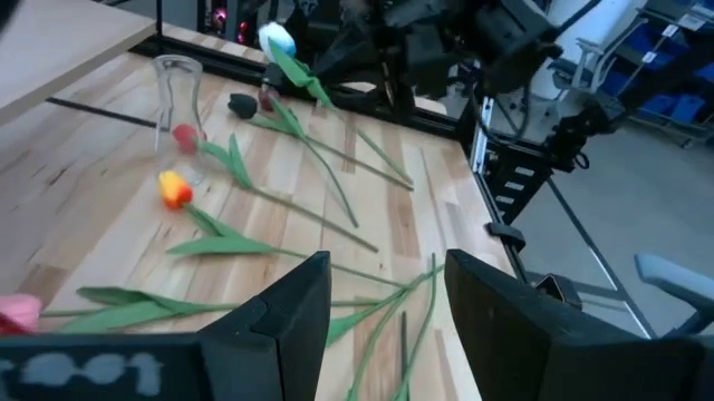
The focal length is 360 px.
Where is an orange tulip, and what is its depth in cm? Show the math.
Location: (176, 193)
Opposite edges: (165, 170), (182, 205)
Span in the image = √((182 - 165)² + (205 - 170)²) = 39 px
Actual span ≈ 4.5 cm
Depth = focal length × actual span / span in the image = 360 × 4.5 / 39 = 41.5 cm
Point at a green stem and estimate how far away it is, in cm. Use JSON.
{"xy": [259, 191], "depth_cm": 47.3}
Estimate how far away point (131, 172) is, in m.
0.432
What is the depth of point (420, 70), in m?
0.328
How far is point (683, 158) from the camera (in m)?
4.269
